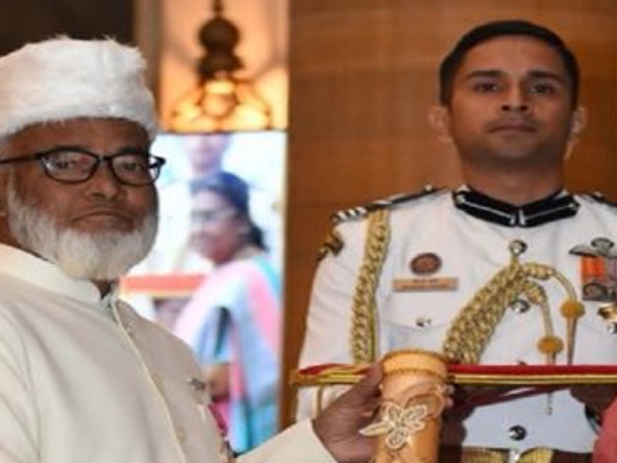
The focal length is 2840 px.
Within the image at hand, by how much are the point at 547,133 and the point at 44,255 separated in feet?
5.72

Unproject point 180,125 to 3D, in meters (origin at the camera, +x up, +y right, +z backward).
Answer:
(0.51, -0.62, -13.73)

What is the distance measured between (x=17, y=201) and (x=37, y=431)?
452mm

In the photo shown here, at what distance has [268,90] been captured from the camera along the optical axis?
13837 millimetres

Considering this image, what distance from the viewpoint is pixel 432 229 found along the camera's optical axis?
639cm

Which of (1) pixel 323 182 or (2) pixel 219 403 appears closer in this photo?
(1) pixel 323 182

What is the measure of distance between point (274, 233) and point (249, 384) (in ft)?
2.47

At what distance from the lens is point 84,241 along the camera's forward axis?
4.87 meters

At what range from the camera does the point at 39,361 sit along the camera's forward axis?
4711mm

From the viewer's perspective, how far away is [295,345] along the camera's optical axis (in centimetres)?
963

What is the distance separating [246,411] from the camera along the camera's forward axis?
1347 centimetres

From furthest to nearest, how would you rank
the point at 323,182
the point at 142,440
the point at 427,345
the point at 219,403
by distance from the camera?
the point at 219,403, the point at 323,182, the point at 427,345, the point at 142,440

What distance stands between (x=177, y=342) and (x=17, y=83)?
64 centimetres

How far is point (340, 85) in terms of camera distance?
9612 mm

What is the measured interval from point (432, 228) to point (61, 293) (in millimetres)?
1645

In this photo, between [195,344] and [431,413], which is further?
[195,344]

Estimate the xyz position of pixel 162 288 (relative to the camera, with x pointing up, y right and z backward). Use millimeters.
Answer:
(-276, -706, -13743)

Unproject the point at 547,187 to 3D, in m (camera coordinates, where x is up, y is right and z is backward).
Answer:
(0.10, 0.53, -6.34)

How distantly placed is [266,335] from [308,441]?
8.30 m

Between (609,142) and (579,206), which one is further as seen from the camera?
(609,142)

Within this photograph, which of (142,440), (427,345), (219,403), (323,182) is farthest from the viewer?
(219,403)

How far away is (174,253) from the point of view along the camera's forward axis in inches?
545

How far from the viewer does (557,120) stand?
6319 millimetres
